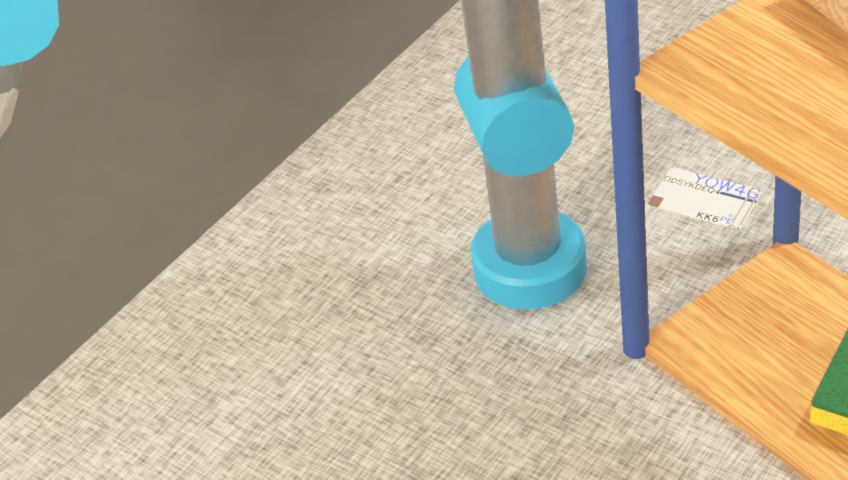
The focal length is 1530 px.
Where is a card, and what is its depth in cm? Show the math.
Position in the image: (705, 198)
Edges: (659, 185), (751, 210)
Apparent size = sqrt((751 - 659)**2 + (210 - 185)**2) = 95 px
Actual size ~ 8.5 cm
Depth = focal length * actual size / apparent size = 1530 * 8.5 / 95 = 136.9 cm
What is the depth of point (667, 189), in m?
1.356
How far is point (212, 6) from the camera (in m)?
2.810
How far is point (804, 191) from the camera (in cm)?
94.1
